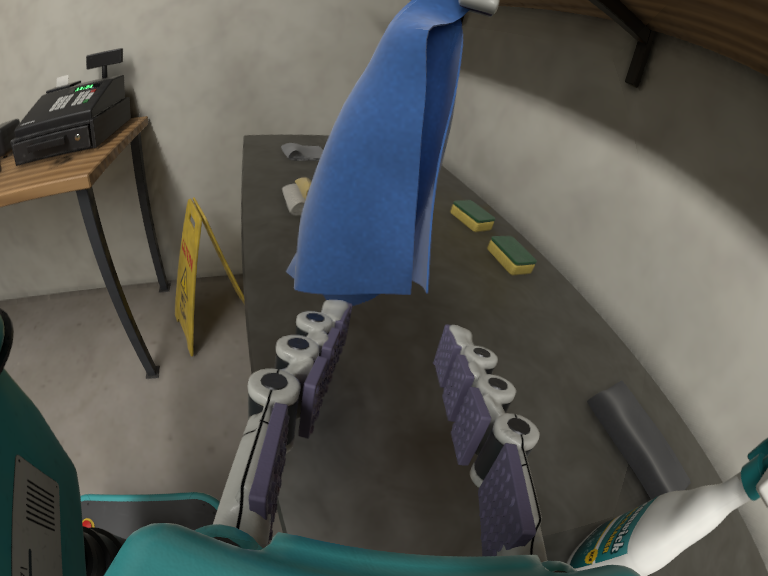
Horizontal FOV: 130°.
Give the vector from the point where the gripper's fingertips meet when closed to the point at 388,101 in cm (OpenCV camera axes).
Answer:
(-0.2, -14.3, 4.0)

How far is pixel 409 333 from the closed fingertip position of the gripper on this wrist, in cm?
32.7

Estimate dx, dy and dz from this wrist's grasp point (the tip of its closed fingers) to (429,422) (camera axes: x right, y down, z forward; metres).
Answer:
(0.048, 0.127, 0.220)

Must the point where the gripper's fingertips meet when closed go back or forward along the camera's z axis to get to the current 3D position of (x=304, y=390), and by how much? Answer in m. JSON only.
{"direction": "back", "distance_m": 0.054}

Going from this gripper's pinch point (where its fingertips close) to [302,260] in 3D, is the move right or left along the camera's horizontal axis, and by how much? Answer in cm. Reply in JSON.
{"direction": "left", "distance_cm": 6.8}

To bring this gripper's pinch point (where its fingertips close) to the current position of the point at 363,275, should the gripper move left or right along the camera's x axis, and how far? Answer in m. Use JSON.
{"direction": "left", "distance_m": 0.020}

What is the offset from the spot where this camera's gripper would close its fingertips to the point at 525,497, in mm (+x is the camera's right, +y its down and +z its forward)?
(29, 21, -82)

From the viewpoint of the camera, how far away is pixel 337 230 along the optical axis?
0.241 metres

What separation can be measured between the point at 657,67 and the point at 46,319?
8.256 feet

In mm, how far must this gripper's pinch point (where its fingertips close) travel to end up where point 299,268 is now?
142

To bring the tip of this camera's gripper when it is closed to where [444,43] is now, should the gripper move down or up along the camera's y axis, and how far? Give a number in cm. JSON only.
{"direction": "up", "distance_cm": 19.6}

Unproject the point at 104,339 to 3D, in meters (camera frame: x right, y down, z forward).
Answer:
(-1.330, 0.245, 1.214)

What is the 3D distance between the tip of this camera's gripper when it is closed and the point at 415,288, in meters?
0.407

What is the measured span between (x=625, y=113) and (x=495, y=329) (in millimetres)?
511

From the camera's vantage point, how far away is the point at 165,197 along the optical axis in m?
1.310

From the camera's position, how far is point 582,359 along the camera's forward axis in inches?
19.33

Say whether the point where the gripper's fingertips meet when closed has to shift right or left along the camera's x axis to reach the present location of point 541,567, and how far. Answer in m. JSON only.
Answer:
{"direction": "right", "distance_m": 0.021}

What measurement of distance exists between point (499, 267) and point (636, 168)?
1.158ft

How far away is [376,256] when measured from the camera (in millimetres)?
254

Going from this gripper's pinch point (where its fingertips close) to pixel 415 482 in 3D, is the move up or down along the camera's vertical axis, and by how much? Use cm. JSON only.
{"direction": "down", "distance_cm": 17.1}
